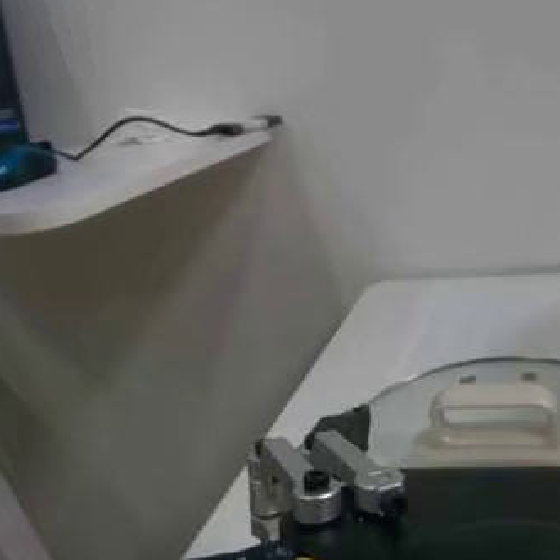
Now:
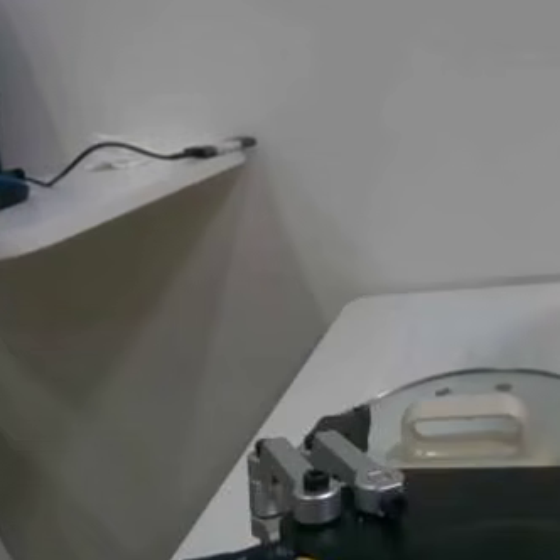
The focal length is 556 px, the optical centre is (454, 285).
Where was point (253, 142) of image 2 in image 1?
[279, 121]
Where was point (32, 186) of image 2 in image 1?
[61, 159]
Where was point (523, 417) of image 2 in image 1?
[553, 407]
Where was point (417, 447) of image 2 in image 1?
[445, 435]
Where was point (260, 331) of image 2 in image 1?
[279, 311]
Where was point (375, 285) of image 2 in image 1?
[396, 269]
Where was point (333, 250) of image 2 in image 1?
[355, 232]
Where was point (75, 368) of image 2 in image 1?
[95, 341]
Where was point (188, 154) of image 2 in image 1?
[214, 131]
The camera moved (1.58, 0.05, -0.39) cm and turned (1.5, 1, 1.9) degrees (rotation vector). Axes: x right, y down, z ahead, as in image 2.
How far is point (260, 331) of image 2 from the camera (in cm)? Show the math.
In image 1: (279, 311)
Lens distortion: small
With the camera's turn undone = (279, 311) rotated by (-1.5, -1, -1.9) degrees = (269, 332)
Parallax in x = 269 - 260 = 9 px, too small to triangulate
Estimated depth ≈ 77.9 cm
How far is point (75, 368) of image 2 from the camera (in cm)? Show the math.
In image 1: (95, 341)
Lens distortion: small
With the camera's turn undone = (95, 341) rotated by (-1.5, -1, -1.9) degrees = (82, 369)
Parallax in x = 82 - 75 = 7 px, too small to triangulate
Estimated depth ≈ 84.7 cm
